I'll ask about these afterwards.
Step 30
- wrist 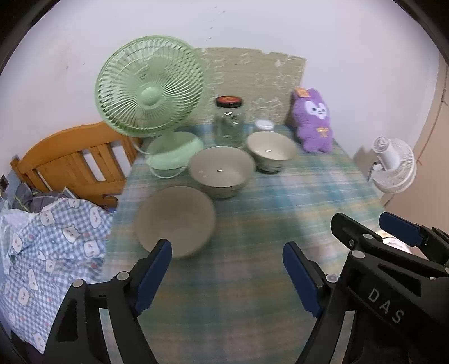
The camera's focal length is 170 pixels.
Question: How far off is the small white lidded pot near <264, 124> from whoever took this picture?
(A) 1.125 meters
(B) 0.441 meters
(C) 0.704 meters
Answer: (B) 0.441 meters

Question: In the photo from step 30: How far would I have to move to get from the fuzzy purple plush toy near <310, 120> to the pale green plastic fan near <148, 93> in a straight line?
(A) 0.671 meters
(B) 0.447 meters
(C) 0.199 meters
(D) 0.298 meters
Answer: (B) 0.447 meters

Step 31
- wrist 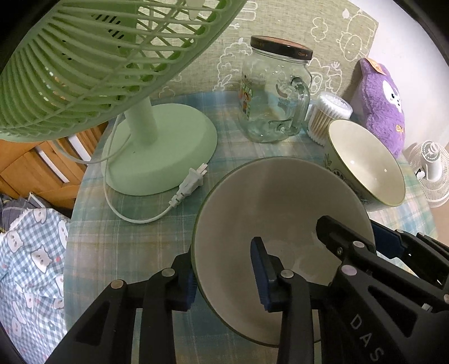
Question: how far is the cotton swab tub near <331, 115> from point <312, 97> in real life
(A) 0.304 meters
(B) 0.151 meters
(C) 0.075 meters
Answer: (B) 0.151 meters

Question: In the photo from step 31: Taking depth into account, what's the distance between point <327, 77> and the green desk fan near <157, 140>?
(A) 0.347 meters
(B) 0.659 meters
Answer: (A) 0.347 meters

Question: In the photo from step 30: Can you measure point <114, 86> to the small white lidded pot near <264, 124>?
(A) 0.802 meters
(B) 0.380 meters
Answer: (B) 0.380 meters

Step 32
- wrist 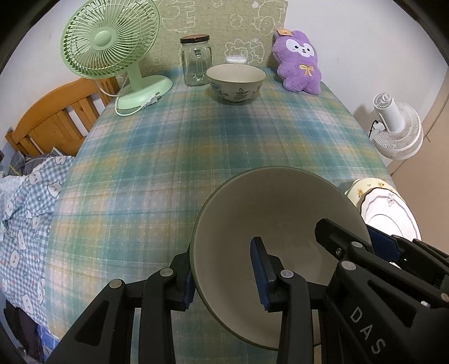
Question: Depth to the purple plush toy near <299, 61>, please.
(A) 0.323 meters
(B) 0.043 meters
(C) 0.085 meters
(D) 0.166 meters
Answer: (A) 0.323 meters

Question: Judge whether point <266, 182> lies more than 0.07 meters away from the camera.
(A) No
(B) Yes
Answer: (B) Yes

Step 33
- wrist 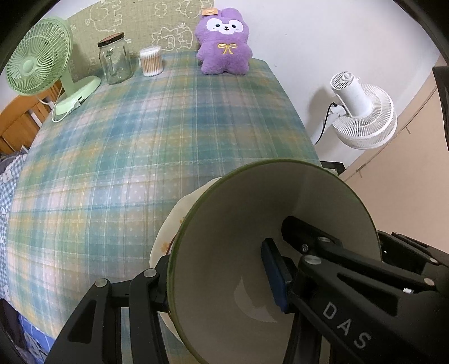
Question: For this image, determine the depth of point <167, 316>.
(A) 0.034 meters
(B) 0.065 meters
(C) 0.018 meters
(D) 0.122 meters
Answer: (D) 0.122 meters

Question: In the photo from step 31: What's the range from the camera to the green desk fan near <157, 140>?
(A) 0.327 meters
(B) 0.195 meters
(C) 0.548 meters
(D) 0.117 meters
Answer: (B) 0.195 meters

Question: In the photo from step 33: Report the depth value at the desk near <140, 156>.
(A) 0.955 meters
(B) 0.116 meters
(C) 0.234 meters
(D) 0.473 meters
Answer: (C) 0.234 meters

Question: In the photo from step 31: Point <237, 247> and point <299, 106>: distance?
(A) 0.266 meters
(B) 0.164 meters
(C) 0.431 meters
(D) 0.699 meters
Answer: (B) 0.164 meters

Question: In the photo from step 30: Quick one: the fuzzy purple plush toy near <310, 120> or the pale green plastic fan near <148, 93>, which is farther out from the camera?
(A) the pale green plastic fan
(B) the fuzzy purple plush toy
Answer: (B) the fuzzy purple plush toy

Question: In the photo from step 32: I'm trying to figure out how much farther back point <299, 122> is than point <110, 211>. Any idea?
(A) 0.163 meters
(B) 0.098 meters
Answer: (B) 0.098 meters

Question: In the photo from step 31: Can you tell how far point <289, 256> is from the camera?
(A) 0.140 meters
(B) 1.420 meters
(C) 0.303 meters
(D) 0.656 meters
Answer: (A) 0.140 meters

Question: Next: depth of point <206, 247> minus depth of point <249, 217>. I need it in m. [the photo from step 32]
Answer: -0.031 meters

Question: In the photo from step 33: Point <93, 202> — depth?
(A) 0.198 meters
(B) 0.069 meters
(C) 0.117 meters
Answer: (A) 0.198 meters

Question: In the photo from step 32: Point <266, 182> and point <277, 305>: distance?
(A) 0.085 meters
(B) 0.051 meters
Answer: (A) 0.085 meters

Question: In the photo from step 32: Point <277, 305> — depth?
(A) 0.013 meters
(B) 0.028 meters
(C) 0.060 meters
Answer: (C) 0.060 meters

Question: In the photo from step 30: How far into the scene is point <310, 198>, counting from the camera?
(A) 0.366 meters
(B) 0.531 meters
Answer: (A) 0.366 meters

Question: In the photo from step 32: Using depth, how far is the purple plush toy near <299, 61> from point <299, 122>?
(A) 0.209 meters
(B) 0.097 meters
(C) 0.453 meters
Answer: (A) 0.209 meters

